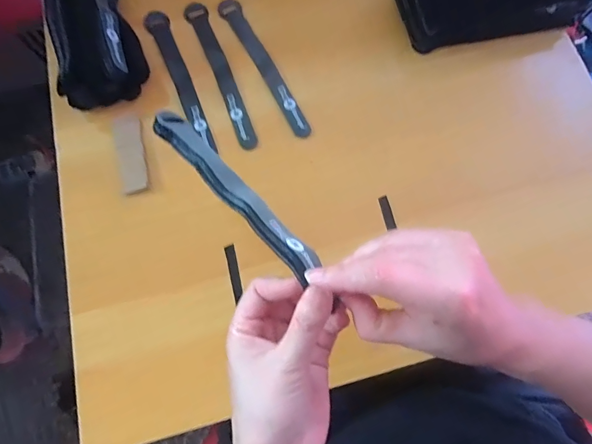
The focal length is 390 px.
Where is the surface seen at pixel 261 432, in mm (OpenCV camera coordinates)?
(-18, 114, 226)

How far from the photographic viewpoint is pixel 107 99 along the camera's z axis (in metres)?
0.427

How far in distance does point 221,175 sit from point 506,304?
7.84 inches

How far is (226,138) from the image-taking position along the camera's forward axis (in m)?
0.422

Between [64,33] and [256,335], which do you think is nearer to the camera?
[256,335]

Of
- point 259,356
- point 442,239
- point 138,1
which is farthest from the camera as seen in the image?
point 138,1

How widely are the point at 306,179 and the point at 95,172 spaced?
9.01 inches

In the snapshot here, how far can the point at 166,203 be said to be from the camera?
0.449m

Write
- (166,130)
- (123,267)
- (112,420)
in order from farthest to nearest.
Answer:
(123,267), (112,420), (166,130)

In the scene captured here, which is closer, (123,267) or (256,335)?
(256,335)

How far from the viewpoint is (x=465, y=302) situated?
0.195m

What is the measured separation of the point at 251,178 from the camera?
1.336ft

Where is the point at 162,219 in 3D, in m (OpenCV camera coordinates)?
(-0.147, -0.005, 0.443)

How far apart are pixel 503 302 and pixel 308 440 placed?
13.9 cm

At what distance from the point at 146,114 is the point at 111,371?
26.4 cm

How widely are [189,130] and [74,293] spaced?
20.4 centimetres

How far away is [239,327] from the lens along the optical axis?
0.262 m

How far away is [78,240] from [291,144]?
0.760 feet

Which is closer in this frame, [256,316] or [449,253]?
[449,253]

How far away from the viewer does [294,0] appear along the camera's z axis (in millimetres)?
471

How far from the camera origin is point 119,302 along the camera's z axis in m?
0.403

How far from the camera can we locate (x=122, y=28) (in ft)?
1.424

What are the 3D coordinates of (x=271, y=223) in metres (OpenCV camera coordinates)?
(-0.016, 0.000, 0.259)
